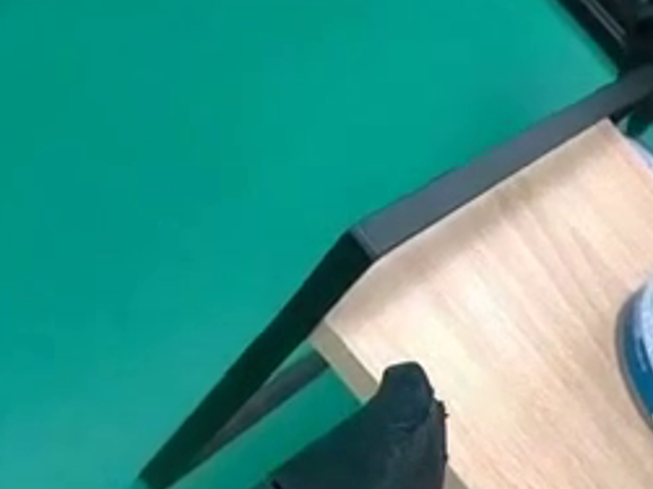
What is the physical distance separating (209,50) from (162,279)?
16.2 cm

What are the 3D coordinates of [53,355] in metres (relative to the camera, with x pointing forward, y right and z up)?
(0.377, -0.108, -0.046)

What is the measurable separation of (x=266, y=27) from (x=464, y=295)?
1.069ft

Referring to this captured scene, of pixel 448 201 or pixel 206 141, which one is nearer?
pixel 448 201

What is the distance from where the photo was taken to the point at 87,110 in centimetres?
45.5

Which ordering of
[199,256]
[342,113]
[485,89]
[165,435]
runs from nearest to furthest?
[165,435] < [199,256] < [342,113] < [485,89]

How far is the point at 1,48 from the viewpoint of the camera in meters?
0.454

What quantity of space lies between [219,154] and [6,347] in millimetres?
155

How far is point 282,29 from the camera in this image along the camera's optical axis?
1.824 ft

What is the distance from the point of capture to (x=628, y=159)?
36.2 cm

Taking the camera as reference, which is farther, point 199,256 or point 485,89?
point 485,89

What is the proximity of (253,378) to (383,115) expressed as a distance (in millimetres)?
305

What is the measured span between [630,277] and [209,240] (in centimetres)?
21.5

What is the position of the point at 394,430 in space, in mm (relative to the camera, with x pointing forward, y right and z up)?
(86, 7, -19)

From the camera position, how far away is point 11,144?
1.399 feet

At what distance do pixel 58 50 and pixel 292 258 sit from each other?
0.156m

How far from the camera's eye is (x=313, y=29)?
57.1 cm

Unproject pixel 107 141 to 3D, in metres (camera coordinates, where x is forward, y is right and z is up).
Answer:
(0.450, -0.103, 0.050)

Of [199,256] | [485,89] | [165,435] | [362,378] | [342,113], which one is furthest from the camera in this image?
[485,89]

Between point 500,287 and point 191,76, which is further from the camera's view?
point 191,76

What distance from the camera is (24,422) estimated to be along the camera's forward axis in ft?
1.168

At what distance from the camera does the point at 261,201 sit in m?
0.471

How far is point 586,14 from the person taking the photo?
0.741 meters
